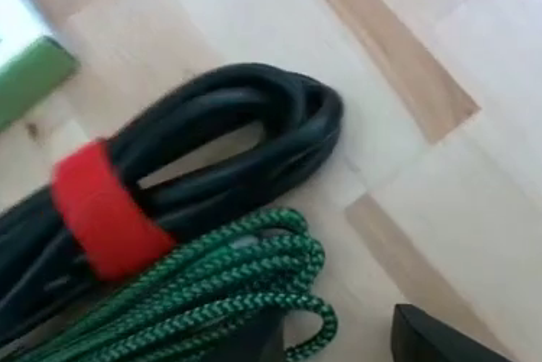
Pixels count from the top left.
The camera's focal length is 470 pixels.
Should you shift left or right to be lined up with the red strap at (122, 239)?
left
